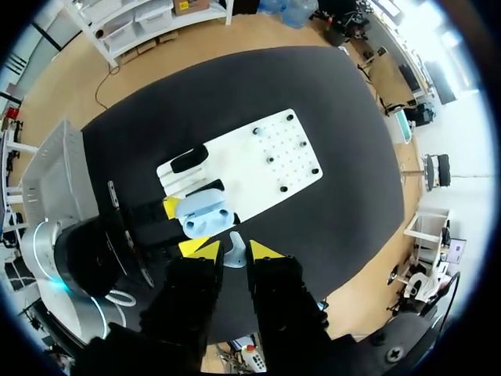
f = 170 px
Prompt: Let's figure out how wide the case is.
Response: About 4.8 centimetres

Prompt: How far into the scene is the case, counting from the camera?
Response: About 14.9 centimetres

